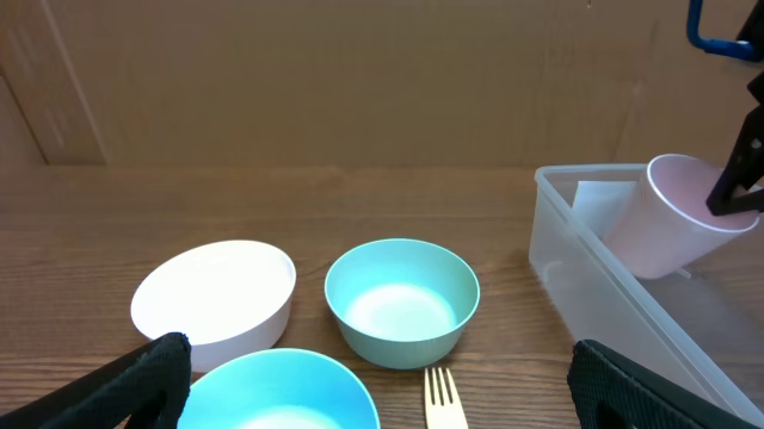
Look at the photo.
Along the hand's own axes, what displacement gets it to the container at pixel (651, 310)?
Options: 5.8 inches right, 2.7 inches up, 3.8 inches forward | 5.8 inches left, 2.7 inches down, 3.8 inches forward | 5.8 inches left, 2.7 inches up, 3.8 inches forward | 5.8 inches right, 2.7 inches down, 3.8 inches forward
5.8 inches right, 2.7 inches down, 3.8 inches forward
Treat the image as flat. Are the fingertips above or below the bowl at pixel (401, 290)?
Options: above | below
below
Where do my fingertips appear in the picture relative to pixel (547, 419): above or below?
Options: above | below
above
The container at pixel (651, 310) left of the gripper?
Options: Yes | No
No
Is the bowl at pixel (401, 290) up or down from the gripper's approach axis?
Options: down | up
down
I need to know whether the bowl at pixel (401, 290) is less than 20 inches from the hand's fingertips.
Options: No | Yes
Yes
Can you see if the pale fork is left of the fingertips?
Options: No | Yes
No
